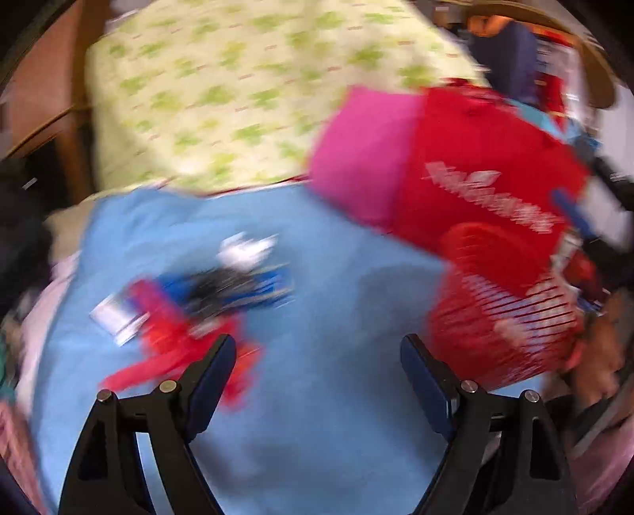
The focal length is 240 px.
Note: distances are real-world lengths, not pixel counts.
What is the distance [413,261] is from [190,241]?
463mm

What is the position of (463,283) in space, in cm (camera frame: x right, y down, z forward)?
(13.6, 1.1, 19.3)

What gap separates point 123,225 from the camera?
0.464 m

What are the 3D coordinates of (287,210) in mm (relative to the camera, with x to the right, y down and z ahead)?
(-71, -148, 578)

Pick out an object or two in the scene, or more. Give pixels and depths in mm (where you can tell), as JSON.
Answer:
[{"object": "red wrapper", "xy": [178, 349], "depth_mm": 220}, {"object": "blue sheet", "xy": [337, 396], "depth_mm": 243}, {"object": "crumpled white paper", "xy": [246, 250], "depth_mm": 388}, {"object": "red basket", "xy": [503, 317]}, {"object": "blue wrapper", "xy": [266, 285], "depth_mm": 320}]

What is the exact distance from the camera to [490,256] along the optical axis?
29.7 centimetres

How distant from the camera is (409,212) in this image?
0.436m

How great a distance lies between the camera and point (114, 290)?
342mm

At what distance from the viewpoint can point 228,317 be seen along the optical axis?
10.85 inches

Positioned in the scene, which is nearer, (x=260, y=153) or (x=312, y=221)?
(x=312, y=221)

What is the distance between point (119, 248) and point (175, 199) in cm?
21.1

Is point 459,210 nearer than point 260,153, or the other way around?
point 459,210

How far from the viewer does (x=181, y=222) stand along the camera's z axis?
0.532 m

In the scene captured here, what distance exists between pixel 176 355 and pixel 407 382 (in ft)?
0.871

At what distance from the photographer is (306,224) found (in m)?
0.530

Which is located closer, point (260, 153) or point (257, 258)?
point (257, 258)

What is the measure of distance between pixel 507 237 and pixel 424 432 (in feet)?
0.950

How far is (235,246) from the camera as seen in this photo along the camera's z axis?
38.7cm
